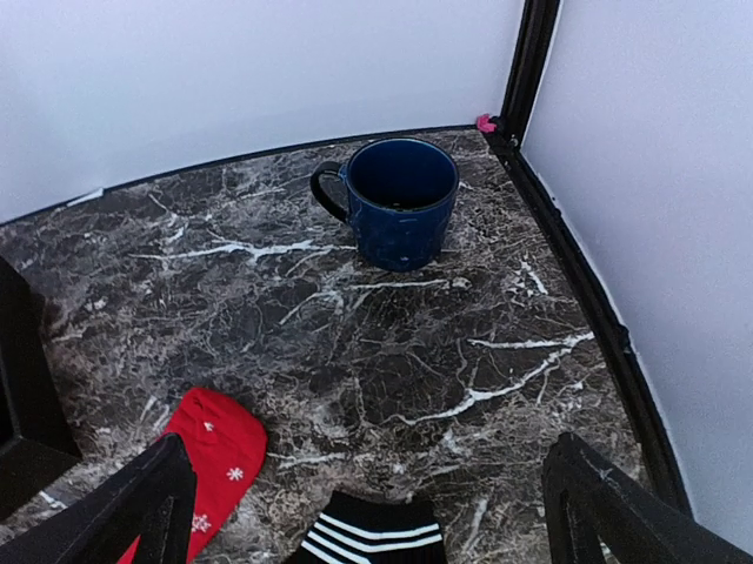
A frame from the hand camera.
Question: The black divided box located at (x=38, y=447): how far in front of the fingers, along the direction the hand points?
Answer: 0.076 m

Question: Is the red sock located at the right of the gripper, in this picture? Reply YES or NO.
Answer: NO

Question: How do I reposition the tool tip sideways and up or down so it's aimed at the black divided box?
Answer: 0.243 m left / 0.115 m down

